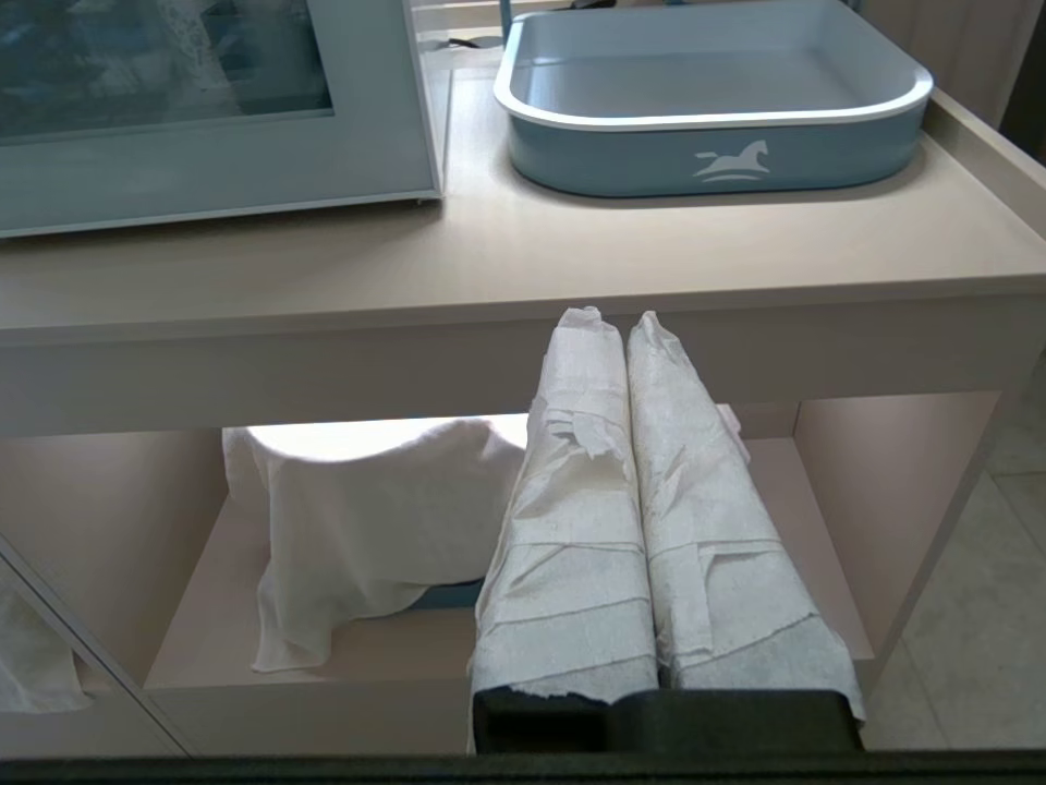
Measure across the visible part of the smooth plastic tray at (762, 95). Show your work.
Real size ≈ 31.9 cm
Edge pixels: (504, 107), (932, 88)
Size in pixels = √((932 − 504)² + (107 − 88)²) = 428 px
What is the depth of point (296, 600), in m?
0.782
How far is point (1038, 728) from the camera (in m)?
1.114
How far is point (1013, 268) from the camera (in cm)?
44.1
